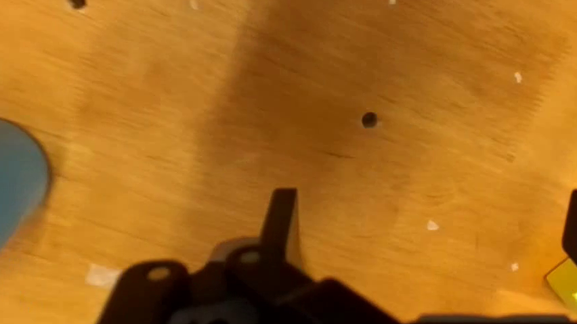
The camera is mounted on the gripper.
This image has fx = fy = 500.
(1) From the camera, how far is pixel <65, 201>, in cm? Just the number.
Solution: 29.6
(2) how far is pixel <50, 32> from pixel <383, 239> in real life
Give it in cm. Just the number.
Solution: 21.4
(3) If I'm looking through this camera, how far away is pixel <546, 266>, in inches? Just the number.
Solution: 11.8
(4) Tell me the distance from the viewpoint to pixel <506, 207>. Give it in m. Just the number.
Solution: 0.291
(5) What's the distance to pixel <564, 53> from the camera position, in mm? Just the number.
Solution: 265
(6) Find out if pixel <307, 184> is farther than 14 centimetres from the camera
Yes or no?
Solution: yes
